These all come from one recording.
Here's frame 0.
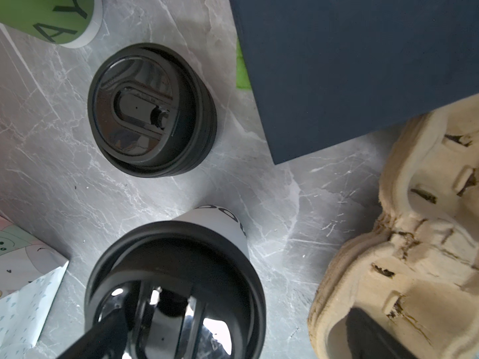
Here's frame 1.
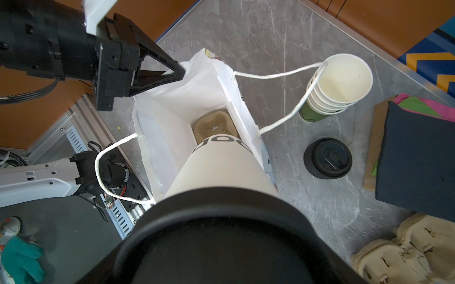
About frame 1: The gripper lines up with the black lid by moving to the right.
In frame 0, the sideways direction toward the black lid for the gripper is left.
